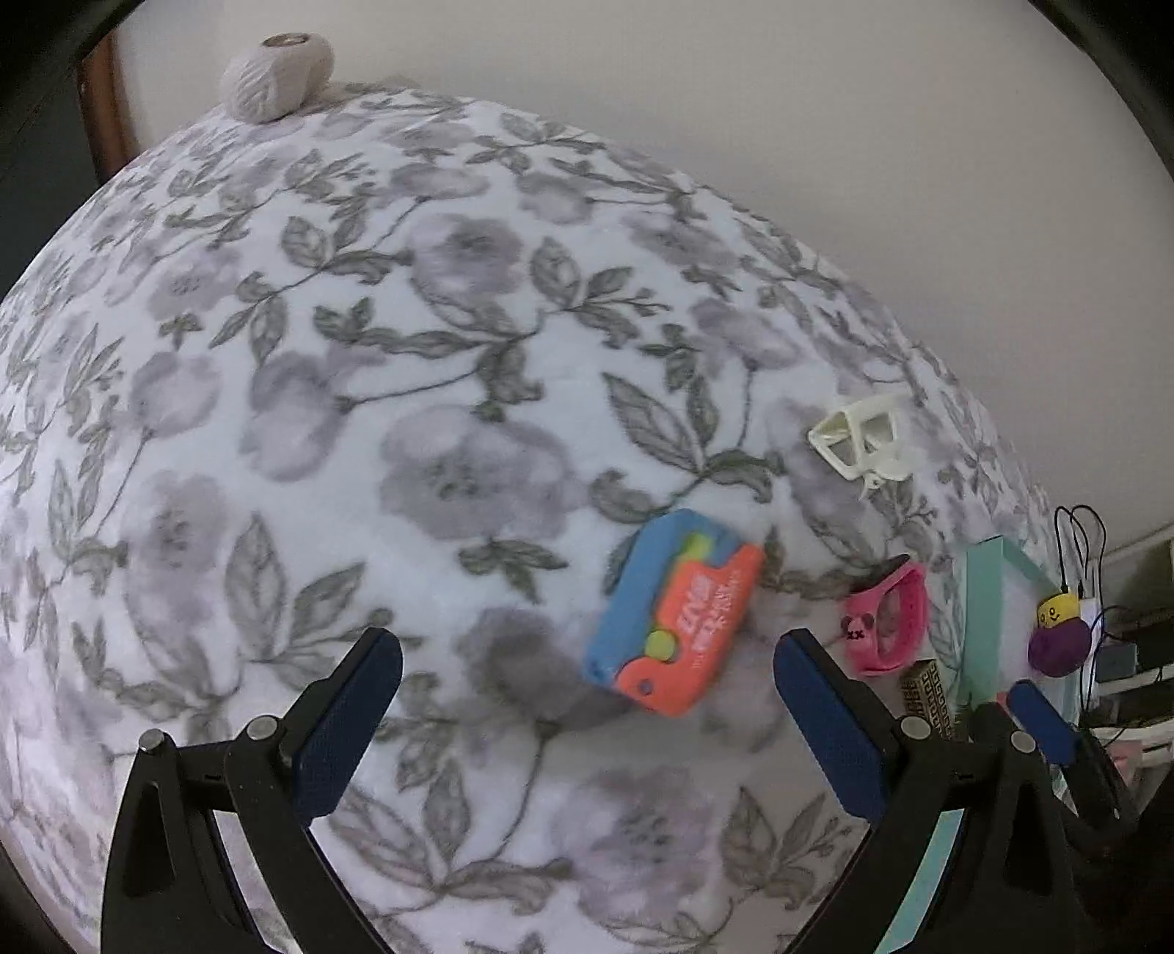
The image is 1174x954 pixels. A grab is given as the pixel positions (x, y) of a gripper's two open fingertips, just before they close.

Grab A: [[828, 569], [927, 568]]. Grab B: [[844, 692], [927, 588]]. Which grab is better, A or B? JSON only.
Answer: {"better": "B", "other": "slips"}

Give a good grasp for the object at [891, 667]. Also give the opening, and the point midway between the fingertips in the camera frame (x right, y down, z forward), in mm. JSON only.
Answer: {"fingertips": [[869, 532], [883, 702]], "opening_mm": 84, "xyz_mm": [141, 54, 178]}

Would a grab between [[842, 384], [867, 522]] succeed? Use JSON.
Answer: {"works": true}

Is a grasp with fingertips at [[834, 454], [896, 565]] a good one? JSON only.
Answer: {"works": false, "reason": "finger_hits_object"}

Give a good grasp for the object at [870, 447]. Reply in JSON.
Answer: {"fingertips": [[829, 399], [889, 509]]}

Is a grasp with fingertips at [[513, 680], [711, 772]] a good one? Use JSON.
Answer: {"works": false, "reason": "slips"}

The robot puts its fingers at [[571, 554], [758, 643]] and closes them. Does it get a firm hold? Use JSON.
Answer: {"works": true}

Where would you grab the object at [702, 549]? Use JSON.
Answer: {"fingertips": [[588, 562], [734, 654]]}

